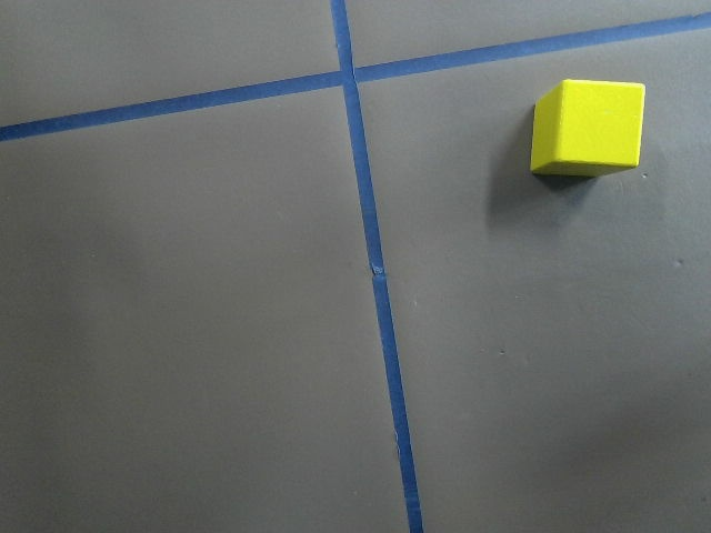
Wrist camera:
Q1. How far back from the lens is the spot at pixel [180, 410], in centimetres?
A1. 36.4

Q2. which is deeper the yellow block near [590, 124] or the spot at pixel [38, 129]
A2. spot at pixel [38, 129]

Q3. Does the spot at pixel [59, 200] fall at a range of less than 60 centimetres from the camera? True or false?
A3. true

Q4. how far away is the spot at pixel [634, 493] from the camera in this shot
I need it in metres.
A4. 0.363

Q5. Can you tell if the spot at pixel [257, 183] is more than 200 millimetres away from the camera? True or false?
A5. true

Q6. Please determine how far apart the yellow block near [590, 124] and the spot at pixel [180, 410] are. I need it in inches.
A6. 12.7

